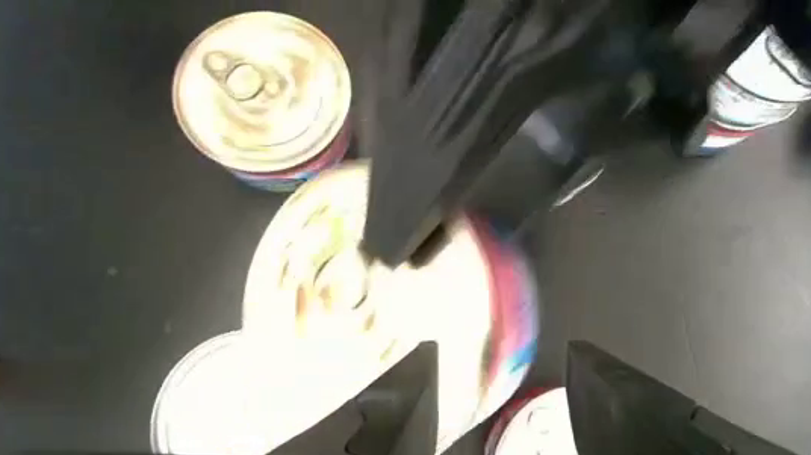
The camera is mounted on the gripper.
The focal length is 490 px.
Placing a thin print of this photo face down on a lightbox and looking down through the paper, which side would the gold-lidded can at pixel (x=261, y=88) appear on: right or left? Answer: right
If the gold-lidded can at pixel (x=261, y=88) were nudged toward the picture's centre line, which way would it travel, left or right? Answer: right
